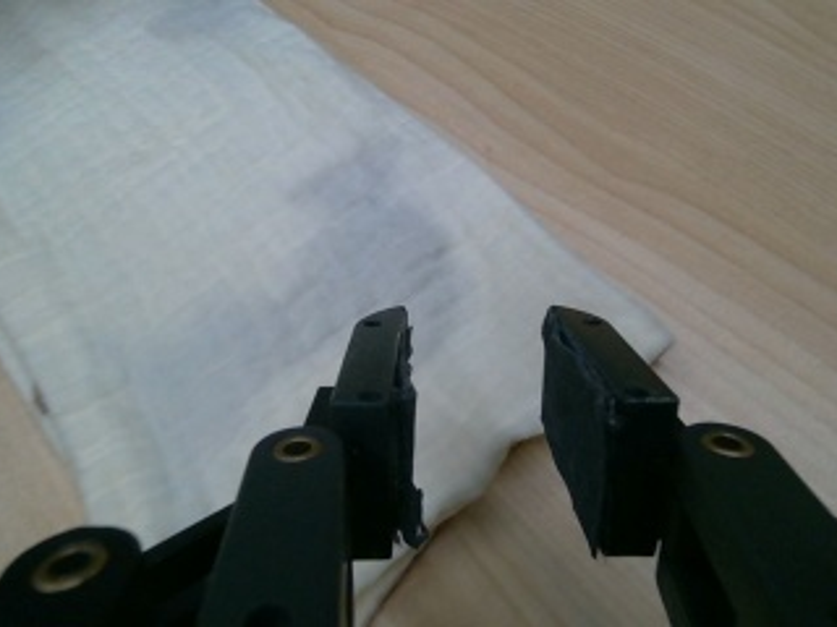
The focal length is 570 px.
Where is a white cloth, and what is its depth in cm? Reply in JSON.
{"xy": [194, 202], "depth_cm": 18.8}
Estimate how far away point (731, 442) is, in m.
0.07
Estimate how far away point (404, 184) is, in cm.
18.6
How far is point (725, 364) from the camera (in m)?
0.15
